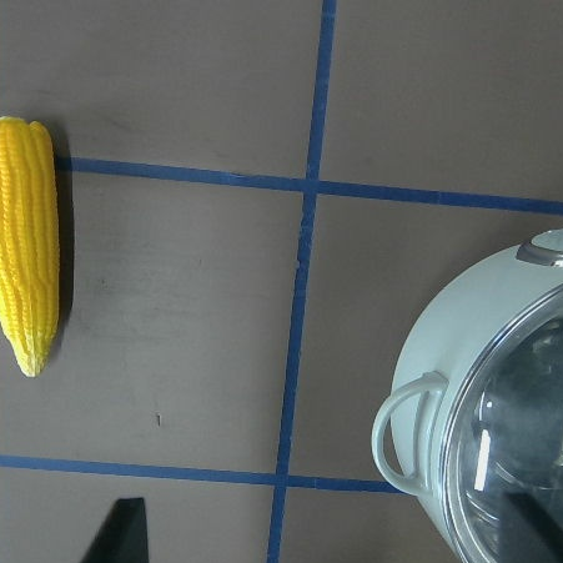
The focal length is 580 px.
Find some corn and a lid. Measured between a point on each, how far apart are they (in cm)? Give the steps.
Corn: at (13, 152), depth ≈ 38.4 cm
Lid: at (559, 415), depth ≈ 42.4 cm
Difference across the image ≈ 42.5 cm
Depth difference = 42.4 − 38.4 = 4.0 cm
Total distance = √(difference across the image² + depth difference²) = √(42.5² + 4.0²) = 42.7 cm
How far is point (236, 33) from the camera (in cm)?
41.5
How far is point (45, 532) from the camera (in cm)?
47.9
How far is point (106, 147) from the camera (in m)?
0.428
